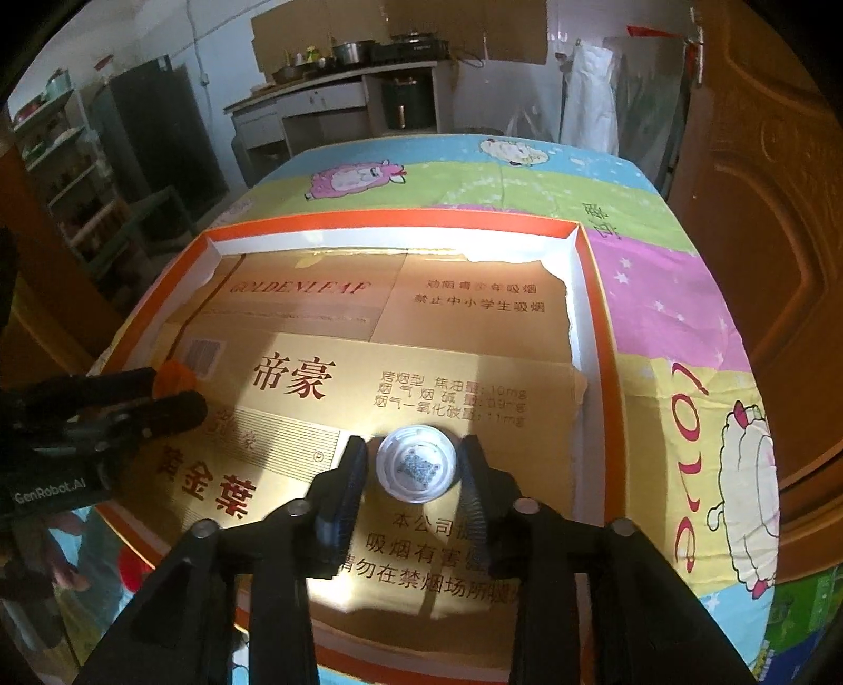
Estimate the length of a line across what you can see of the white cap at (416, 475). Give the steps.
Physical size ≈ 3.0 cm
Endpoints: (416, 424), (416, 504)
Size in pixels = 504 - 424 = 80 px
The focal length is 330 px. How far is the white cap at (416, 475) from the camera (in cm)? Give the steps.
Depth = focal length * physical size / size in pixels = 330 * 3.0 / 80 = 12.4 cm
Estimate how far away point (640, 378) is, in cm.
14.0
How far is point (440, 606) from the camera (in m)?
0.095
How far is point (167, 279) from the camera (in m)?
0.199
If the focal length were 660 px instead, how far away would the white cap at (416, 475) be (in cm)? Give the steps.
Depth = focal length * physical size / size in pixels = 660 * 3.0 / 80 = 24.8 cm
